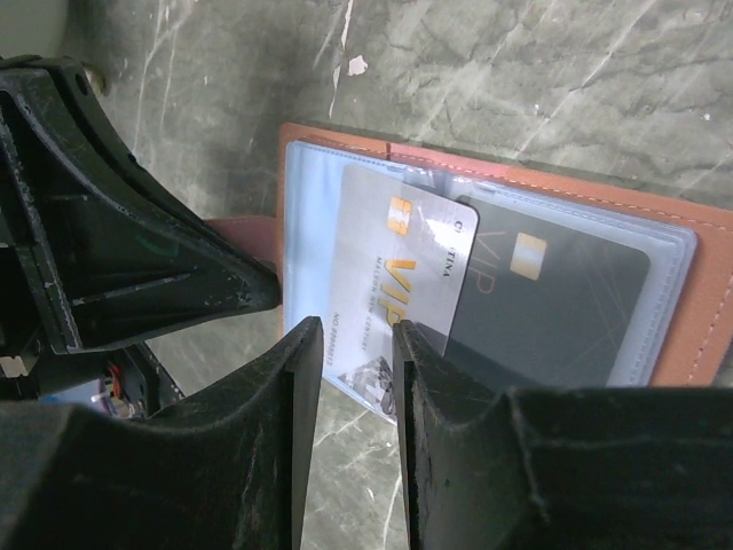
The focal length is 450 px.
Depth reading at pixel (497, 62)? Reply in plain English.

Estimated at 12.1 centimetres.

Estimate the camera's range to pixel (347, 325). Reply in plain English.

17.6 centimetres from the camera.

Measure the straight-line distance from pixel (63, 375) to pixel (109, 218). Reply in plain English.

Best guess: 28.5 centimetres.

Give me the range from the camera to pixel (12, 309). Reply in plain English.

Roughly 15.8 centimetres.

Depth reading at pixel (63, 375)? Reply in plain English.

Its depth is about 37.2 centimetres.

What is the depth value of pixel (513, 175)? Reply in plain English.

Depth: 12.3 centimetres.

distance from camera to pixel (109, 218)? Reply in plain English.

That's 16.3 centimetres.

